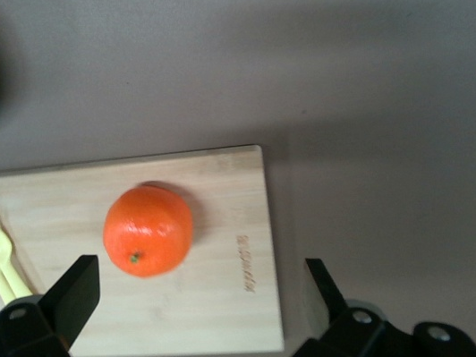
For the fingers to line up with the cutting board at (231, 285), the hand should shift 1.8 centimetres to the right.
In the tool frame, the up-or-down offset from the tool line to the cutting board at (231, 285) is 9.5 centimetres down.
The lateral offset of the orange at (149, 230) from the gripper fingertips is 4.7 centimetres to the left.
